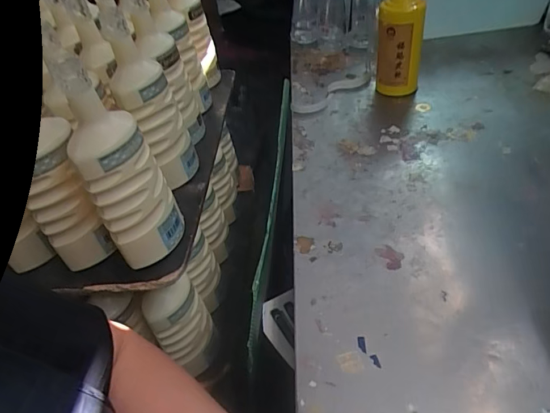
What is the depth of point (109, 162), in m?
0.433
